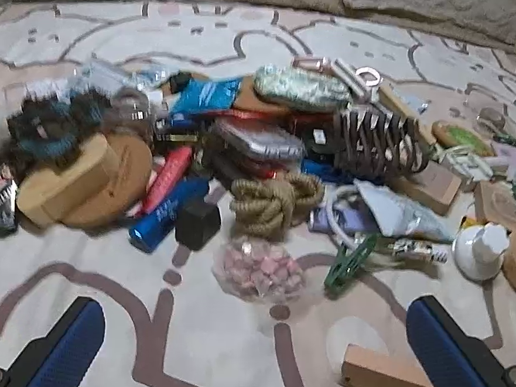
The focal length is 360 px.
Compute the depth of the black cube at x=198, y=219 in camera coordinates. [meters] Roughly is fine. 0.25 meters
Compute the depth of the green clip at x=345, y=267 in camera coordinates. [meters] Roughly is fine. 0.24 meters
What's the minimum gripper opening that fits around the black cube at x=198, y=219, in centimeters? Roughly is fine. 3 centimeters
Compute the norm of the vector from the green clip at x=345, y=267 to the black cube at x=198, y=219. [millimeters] 109 millimeters
